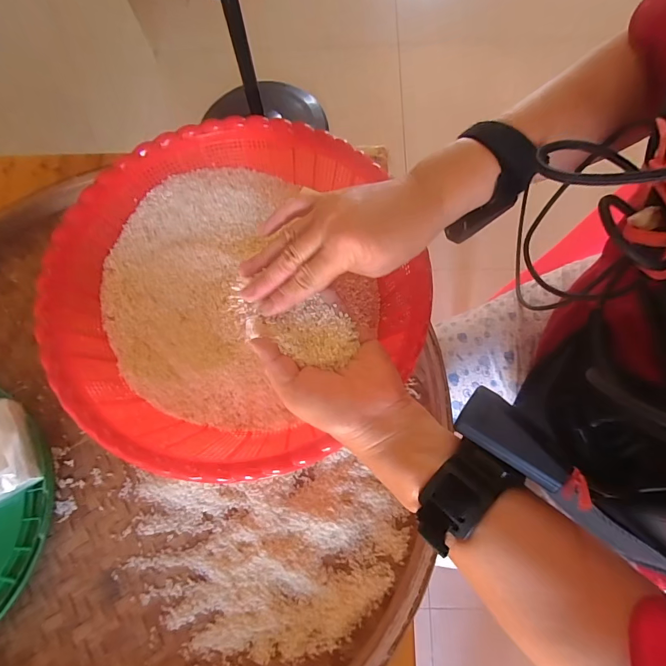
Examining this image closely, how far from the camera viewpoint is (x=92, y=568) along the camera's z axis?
40.1cm

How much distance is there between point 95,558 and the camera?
403 mm

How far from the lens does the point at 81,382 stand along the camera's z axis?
1.133 feet

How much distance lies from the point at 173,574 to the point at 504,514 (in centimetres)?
34.3

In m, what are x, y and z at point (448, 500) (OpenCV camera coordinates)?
(0.071, 0.104, 0.239)

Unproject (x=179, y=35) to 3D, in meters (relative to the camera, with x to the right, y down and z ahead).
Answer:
(-0.531, -1.030, 1.338)

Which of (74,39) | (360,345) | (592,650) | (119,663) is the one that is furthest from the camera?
(74,39)

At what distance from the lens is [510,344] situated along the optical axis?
0.443 metres

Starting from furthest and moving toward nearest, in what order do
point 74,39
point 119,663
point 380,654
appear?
point 74,39 > point 119,663 > point 380,654

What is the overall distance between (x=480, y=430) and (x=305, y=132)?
1.126 ft

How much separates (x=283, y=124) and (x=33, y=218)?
1.139 feet

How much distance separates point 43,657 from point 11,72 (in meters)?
1.568

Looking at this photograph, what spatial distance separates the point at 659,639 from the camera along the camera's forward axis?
0.180m

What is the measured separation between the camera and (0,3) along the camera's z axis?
1.041m

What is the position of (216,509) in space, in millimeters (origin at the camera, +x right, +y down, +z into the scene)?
(-123, 188, 410)

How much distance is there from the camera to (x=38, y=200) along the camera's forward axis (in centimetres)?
48.1

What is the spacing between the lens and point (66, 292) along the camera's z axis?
14.83 inches

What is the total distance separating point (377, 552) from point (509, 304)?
0.319 m

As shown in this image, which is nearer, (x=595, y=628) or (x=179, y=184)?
(x=595, y=628)

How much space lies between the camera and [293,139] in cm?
42.1

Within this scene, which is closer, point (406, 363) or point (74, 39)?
point (406, 363)

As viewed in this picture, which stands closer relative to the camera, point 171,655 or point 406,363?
point 406,363

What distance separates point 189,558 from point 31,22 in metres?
1.521
